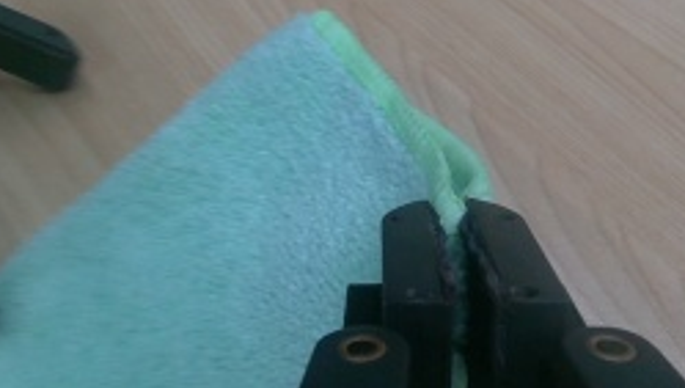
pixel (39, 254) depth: 0.188 m
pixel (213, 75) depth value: 0.218 m
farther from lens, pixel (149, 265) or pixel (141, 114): Pixel (141, 114)
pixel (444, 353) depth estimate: 0.074 m
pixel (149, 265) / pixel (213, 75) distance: 0.075 m
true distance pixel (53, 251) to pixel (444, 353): 0.151 m
